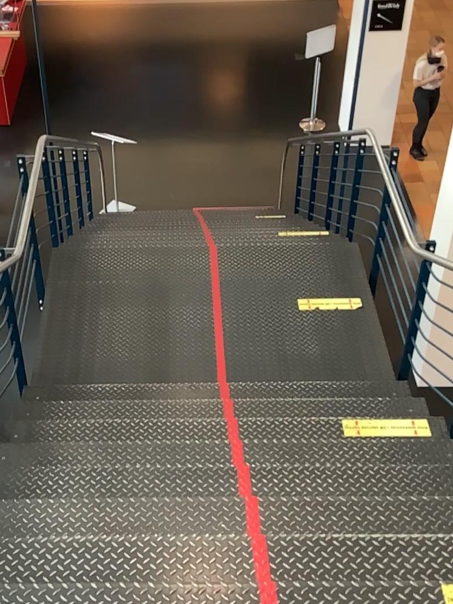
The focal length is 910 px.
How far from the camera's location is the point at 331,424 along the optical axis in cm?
434

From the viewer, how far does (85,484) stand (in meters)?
3.57

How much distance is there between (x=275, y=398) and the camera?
4661mm

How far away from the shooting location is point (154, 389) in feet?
15.8

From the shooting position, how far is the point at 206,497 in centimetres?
346

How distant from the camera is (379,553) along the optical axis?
3047 millimetres
